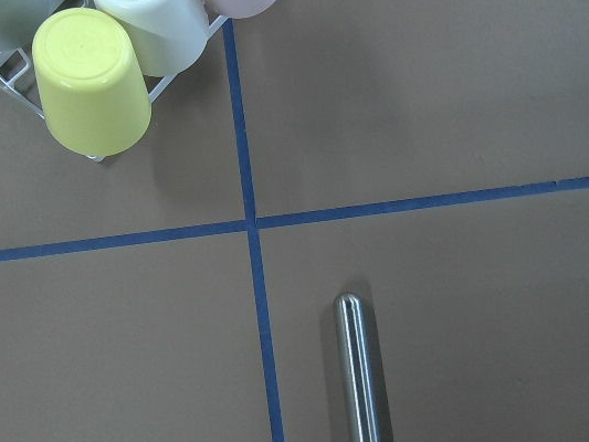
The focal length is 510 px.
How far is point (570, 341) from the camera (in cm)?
42.9
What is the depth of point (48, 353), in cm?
43.9
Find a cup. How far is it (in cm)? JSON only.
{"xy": [95, 104], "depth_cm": 31.5}
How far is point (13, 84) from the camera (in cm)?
45.8
